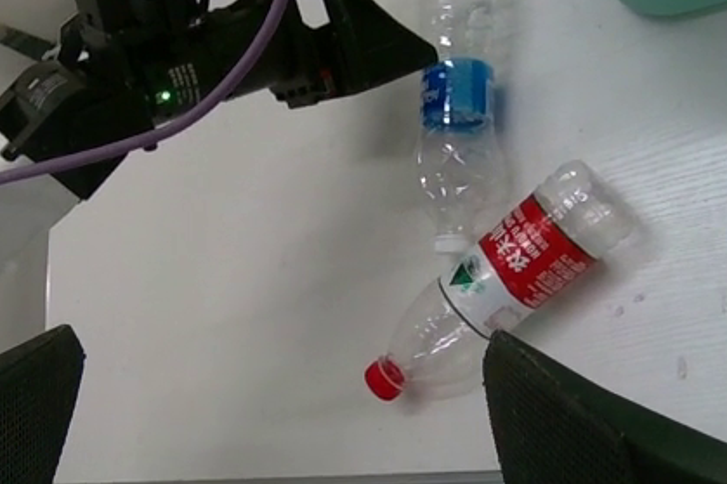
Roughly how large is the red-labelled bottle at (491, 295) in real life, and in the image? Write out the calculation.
True span ≈ 22.4 cm
Opposite edges: (386, 400), (604, 184)
Span in pixels = √((604 − 386)² + (400 − 184)²) = 307 px
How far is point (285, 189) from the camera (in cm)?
68.6
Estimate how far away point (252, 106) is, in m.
0.740
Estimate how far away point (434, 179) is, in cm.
56.9
